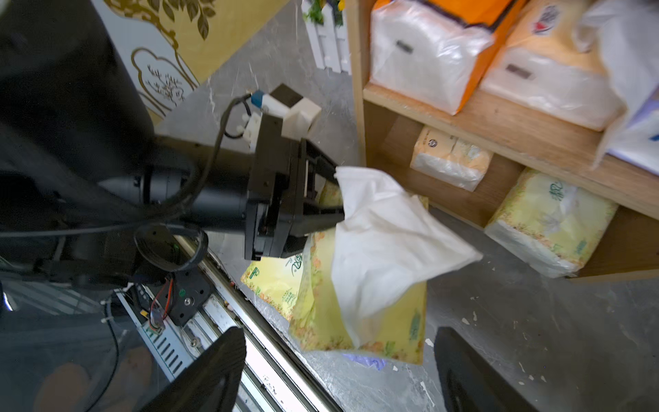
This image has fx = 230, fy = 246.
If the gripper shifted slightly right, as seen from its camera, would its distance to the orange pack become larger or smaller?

smaller

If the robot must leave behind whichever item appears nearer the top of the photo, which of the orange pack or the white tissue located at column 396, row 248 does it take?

the white tissue

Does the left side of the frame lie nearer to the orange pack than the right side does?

no

